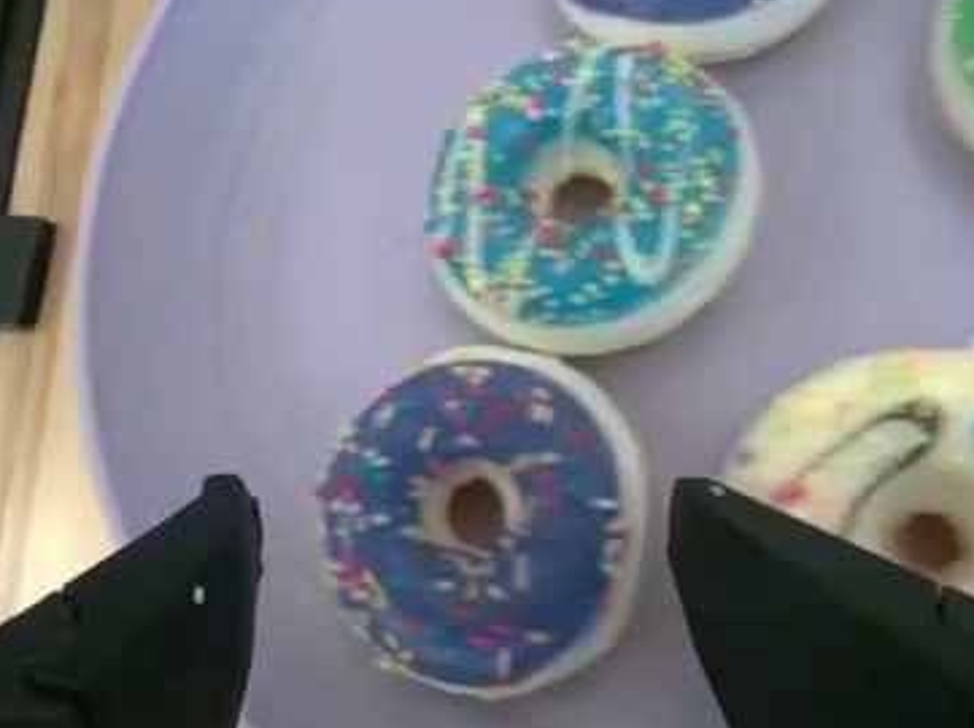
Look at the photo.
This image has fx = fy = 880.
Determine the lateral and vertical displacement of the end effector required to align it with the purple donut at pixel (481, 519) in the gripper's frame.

0.2 cm to the right, 0.6 cm down

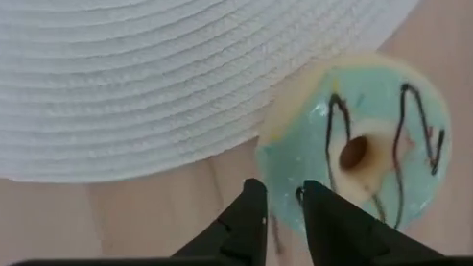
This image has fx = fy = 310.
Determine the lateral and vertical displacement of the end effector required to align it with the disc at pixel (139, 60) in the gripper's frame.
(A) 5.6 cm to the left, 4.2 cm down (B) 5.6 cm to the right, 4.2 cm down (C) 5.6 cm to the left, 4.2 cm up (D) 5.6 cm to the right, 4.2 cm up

C

